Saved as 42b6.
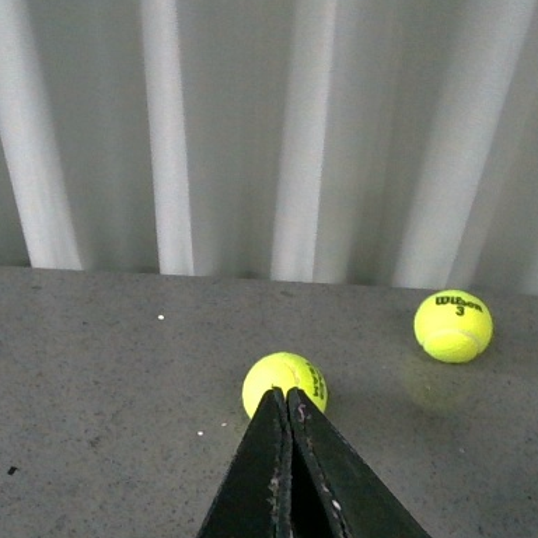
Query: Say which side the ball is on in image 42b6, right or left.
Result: right
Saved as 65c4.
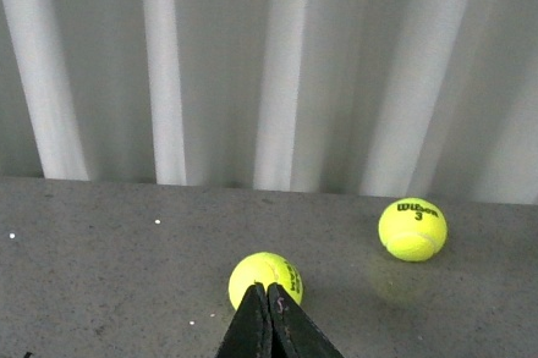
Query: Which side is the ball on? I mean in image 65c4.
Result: right
